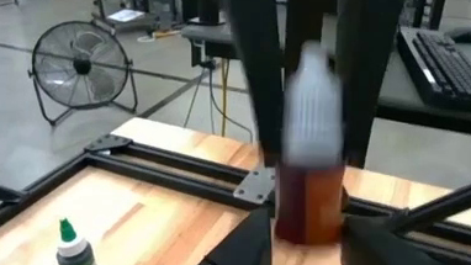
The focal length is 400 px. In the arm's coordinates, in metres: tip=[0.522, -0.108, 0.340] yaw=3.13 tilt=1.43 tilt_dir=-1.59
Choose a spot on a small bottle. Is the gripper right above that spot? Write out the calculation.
Small bottle: pixel (310, 168)
Going straight down, the gripper lands at: (310, 228)
Error right in the picture: about -0.004 m
Error up in the picture: about -0.005 m (as if seen from straight overhead; perspective puts the point's pixel above the landing spot)
Picture right, in the arm's axes = (cos(yaw), sin(yaw)) = (cos(3.13), sin(3.13)) = (-1.000, 0.012)
Picture up, in the arm's axes = (-sin(yaw), cos(yaw)) = (-0.012, -1.000)
Move = error right * picture right + error up * picture up = -0.004 * (-1.000, 0.012) + (-0.005) * (-0.012, -1.000) = (0.004, 0.005) m
New position = tip + move = (0.522, -0.108) + (0.004, 0.005) = (0.526, -0.103) m
Distance to move = sqrt(0.004^2 + 0.005^2) = 0.006 m
Lined up (within 0.02 m)? 0.006 < 0.02, so yes
